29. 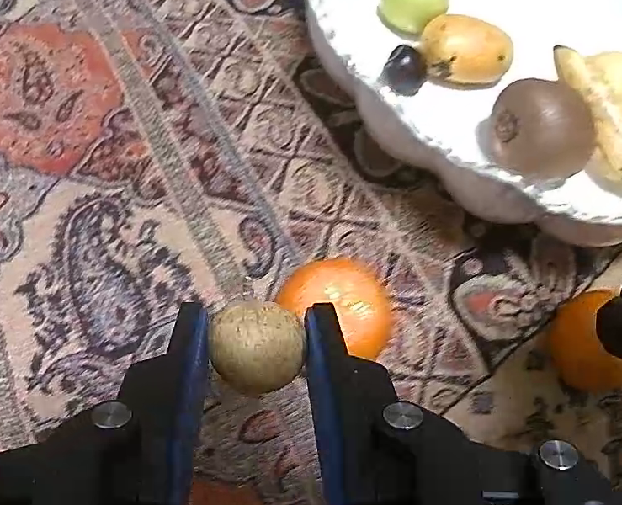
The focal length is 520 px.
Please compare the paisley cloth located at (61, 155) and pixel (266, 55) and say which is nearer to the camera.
The paisley cloth located at (61, 155) is in front.
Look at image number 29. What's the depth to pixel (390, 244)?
Maybe 24.0 cm.
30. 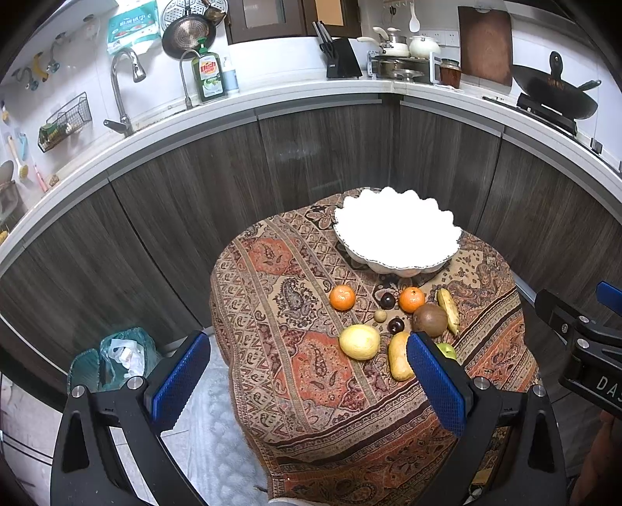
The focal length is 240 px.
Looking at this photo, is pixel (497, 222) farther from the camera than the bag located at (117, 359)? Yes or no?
no
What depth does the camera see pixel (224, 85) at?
73.3 cm or so.
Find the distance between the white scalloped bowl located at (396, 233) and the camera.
Somewhere near 53.7 cm.
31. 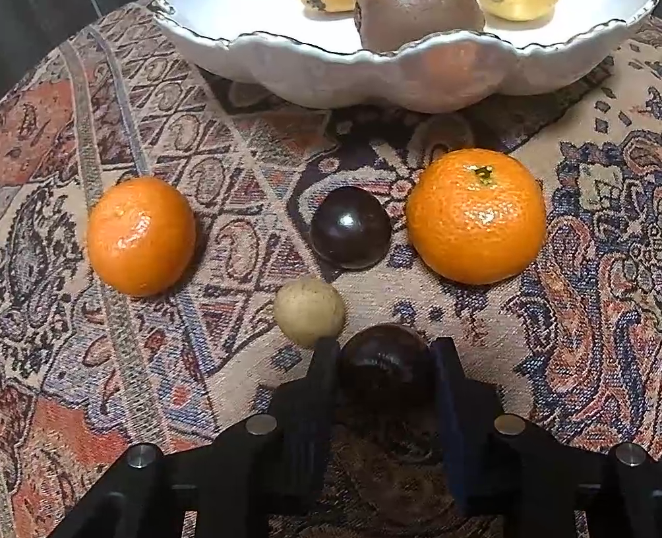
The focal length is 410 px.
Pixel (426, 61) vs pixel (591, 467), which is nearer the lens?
The nearer one is pixel (591, 467).
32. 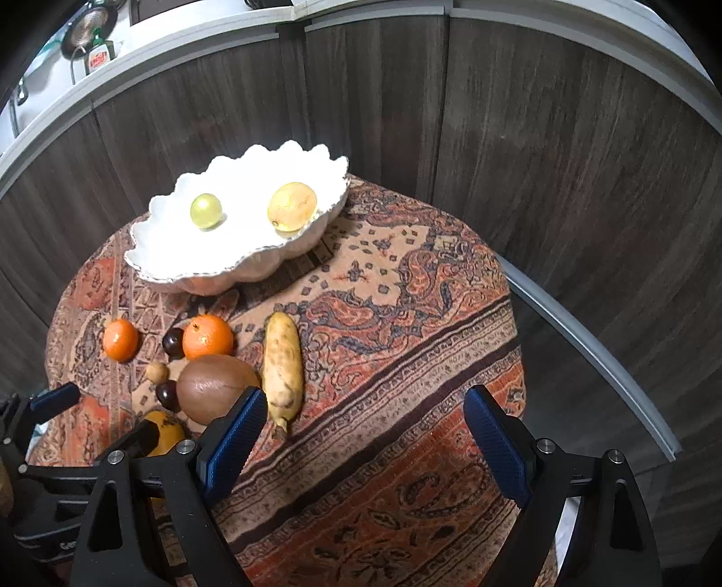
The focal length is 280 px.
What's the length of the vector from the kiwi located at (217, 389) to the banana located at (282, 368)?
Best guess: 5.0 cm.
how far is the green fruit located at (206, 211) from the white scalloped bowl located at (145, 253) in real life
Around 9.6 cm, point to point.
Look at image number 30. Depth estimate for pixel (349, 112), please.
Looks like 58.2 cm.
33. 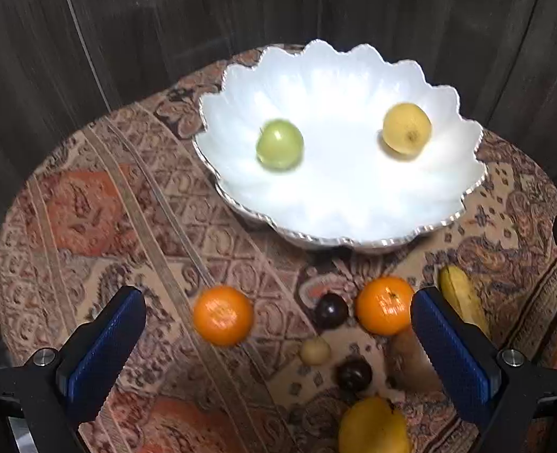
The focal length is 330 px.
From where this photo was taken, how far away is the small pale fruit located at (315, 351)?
The depth is 22.4 cm.
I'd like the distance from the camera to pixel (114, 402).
Maybe 21.0 cm.
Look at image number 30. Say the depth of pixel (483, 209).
It's 49.8 cm away.
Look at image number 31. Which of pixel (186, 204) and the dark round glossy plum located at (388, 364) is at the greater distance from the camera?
That's pixel (186, 204).
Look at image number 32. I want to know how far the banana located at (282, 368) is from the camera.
Roughly 19.0 cm from the viewpoint.
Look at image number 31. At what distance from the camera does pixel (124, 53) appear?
25.5 cm.
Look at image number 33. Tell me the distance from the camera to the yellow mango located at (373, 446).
It's about 17.0 cm away.
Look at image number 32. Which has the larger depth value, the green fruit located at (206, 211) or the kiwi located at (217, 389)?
The green fruit, I'd say.
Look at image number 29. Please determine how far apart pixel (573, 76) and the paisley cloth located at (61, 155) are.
About 28.3 cm, straight-line.
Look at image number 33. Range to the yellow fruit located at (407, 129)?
Its depth is about 29.1 cm.
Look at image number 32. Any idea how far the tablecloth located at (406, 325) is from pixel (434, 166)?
I'd say 25.5 cm.
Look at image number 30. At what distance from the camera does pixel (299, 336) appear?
38.8 cm or so.
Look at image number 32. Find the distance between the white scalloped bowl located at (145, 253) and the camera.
24.7 cm.
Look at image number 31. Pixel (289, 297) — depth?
It's 12.6 cm away.
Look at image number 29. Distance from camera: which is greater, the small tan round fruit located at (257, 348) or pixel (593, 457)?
Pixel (593, 457) lies farther out.
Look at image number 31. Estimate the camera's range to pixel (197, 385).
Roughly 13.4 cm from the viewpoint.
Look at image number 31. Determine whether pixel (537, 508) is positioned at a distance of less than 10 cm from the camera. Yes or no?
yes
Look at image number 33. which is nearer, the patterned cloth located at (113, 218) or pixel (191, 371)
Pixel (191, 371) sits closer.
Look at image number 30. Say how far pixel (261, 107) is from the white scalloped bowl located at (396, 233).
Around 44.6 cm, point to point.
